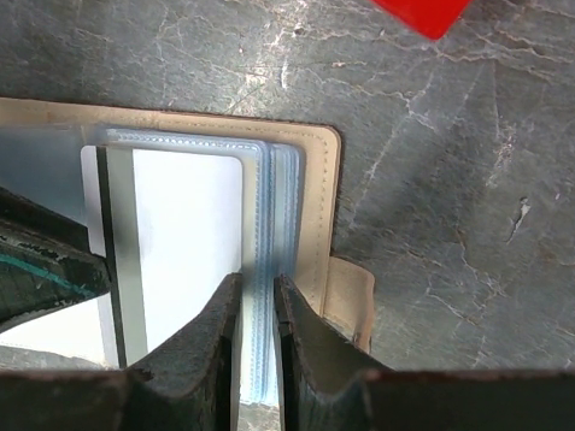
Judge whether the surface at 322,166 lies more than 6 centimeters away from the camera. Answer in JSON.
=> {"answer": true}
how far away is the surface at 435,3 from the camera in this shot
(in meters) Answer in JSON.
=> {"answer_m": 0.090}
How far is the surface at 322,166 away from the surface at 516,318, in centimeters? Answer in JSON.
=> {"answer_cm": 7.3}
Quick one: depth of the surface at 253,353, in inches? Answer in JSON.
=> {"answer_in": 6.3}
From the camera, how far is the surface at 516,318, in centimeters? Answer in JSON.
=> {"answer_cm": 14.2}
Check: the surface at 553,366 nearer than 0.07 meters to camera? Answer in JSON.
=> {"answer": false}
